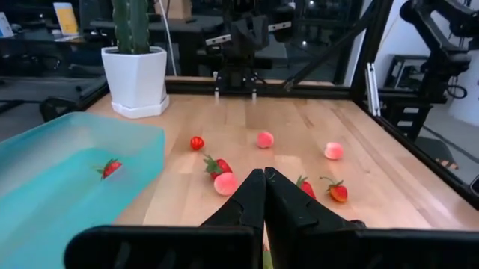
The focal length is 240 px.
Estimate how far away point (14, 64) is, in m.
3.251
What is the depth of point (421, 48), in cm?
302.4
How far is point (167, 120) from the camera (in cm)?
55.4
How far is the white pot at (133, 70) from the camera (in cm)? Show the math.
Real span ≈ 14.0 cm
Edges: (134, 54), (137, 117)
Span in pixels = √((137 - 134)² + (117 - 54)²) = 63 px
Distance from the camera = focal length × real span / span in pixels = 240 × 14.0 / 63 = 53.3 cm
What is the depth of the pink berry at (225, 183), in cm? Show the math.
Real span ≈ 3.2 cm
Edges: (215, 189), (235, 179)
Span in pixels = √((235 - 215)² + (189 - 179)²) = 22 px
Distance from the camera = focal length × real span / span in pixels = 240 × 3.2 / 22 = 34.9 cm
